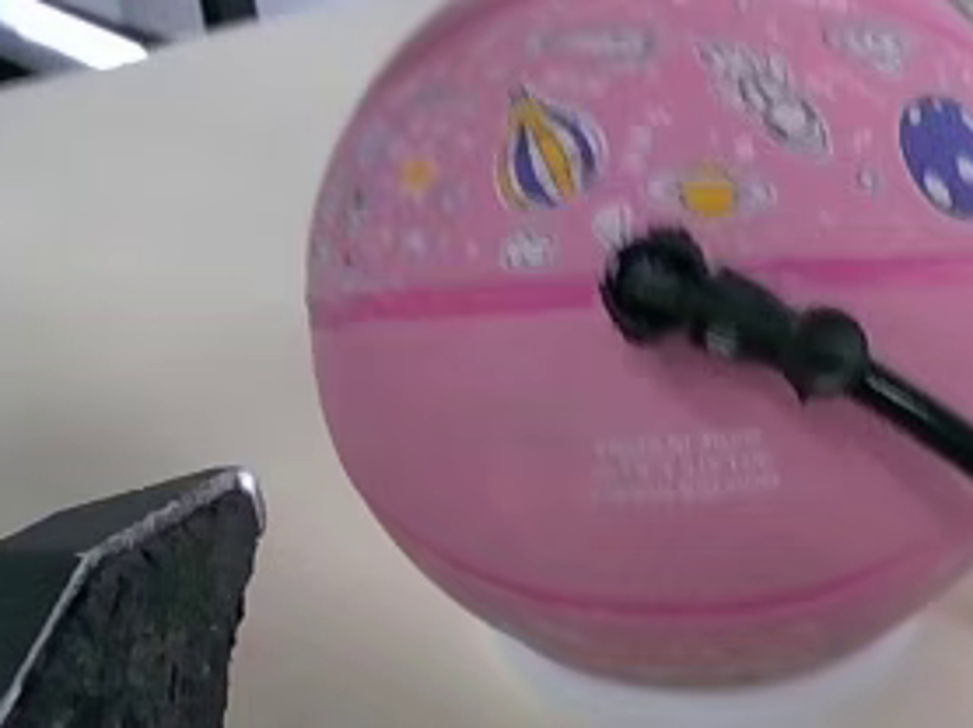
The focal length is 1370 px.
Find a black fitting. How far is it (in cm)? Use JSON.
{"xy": [666, 292], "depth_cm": 23.6}
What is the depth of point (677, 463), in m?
0.256
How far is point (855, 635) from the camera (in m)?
0.287
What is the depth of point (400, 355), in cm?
26.7
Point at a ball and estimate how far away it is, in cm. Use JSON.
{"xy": [642, 512], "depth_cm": 26.0}
